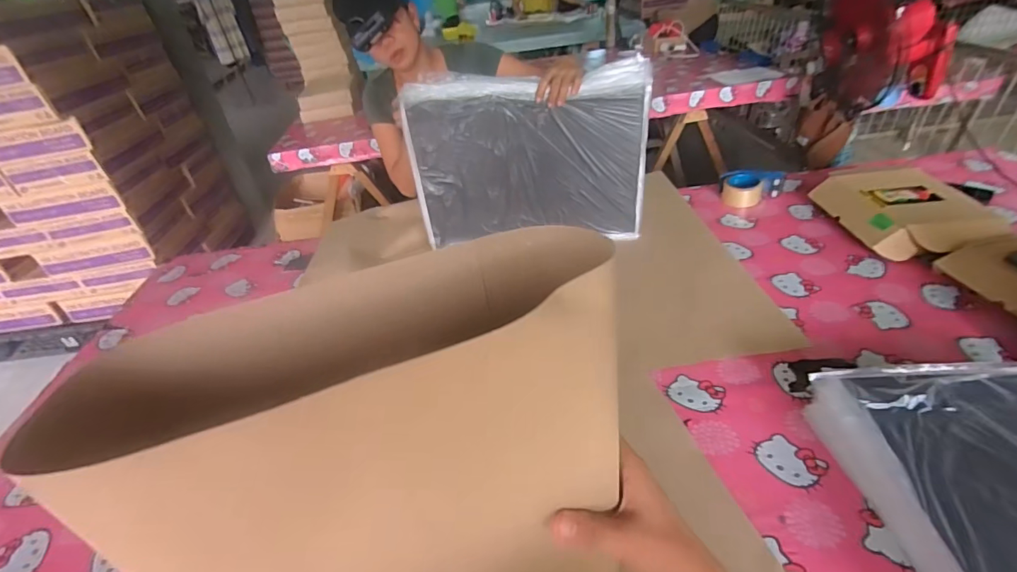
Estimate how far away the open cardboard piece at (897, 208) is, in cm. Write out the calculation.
Endpoints: (808, 194), (1011, 231)
Real size ≈ 46.9 cm
Apparent size = √((1011 - 808)² + (231 - 194)²) = 206 px
Focal length ≈ 470 px
Distance = focal length · real size / apparent size = 470 · 46.9 / 206 = 107.0 cm
